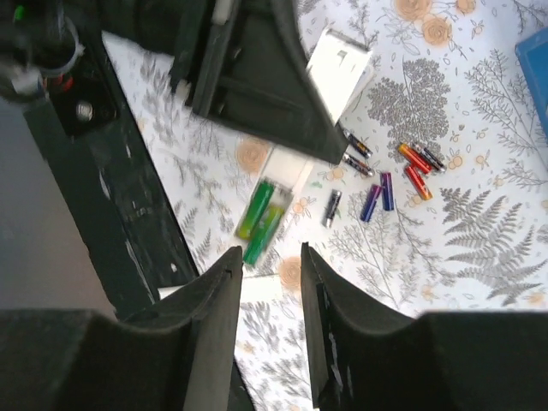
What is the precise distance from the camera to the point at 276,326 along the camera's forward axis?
1.336ft

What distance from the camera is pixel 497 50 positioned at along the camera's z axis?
355 millimetres

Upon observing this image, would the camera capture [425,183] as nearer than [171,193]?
Yes

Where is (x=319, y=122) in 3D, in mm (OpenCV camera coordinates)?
(25, -48, 184)

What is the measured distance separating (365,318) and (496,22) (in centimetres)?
41.7

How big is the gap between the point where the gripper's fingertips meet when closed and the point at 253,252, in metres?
0.07

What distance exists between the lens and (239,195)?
0.39 m

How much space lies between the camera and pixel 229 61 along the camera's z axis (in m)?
0.17

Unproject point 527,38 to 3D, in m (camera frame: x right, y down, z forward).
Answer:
(0.254, -0.171, 0.335)

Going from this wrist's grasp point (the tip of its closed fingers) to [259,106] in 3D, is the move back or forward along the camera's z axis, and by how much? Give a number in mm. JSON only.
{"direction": "forward", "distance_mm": 37}

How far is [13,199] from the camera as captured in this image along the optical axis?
0.41 metres

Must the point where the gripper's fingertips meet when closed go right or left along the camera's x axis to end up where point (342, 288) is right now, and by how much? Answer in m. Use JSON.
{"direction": "right", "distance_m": 0.020}

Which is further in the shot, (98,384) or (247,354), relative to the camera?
(247,354)

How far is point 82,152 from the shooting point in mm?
402

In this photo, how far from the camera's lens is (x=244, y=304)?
0.41m

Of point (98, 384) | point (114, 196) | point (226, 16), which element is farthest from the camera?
point (114, 196)

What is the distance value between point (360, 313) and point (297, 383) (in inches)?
15.29

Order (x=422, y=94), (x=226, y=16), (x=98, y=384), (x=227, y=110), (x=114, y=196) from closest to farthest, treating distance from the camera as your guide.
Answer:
(x=98, y=384), (x=226, y=16), (x=227, y=110), (x=422, y=94), (x=114, y=196)

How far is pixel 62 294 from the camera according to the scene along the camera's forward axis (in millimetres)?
424

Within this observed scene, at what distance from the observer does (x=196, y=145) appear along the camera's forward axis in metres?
0.39

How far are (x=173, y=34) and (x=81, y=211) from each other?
0.31m

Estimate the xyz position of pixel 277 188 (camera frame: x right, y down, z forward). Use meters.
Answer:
(0.002, -0.013, 0.212)

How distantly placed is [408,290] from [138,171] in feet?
1.14

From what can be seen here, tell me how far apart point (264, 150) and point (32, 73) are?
28.5 cm

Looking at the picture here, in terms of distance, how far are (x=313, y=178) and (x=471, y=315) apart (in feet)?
1.16

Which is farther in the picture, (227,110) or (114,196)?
(114,196)

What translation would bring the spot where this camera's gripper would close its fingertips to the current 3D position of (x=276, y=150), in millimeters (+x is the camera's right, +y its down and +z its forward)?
(3, -55, 53)
